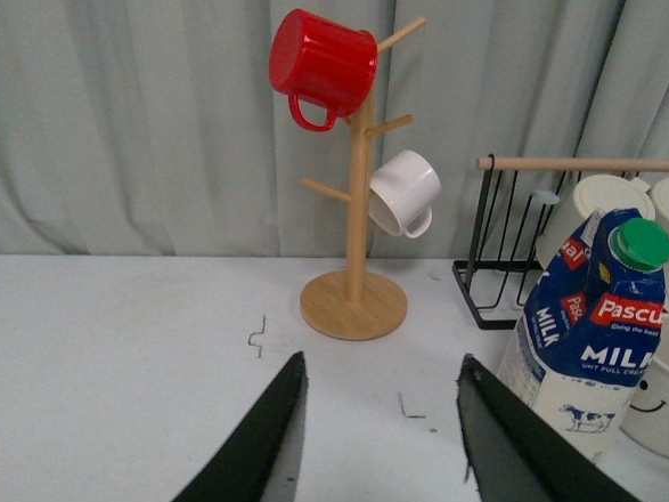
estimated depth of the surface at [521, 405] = 8 cm.
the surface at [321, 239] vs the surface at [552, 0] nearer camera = The surface at [552, 0].
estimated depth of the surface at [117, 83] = 50 cm.
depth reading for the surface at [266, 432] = 7 cm.
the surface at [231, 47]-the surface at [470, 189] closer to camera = The surface at [231, 47].
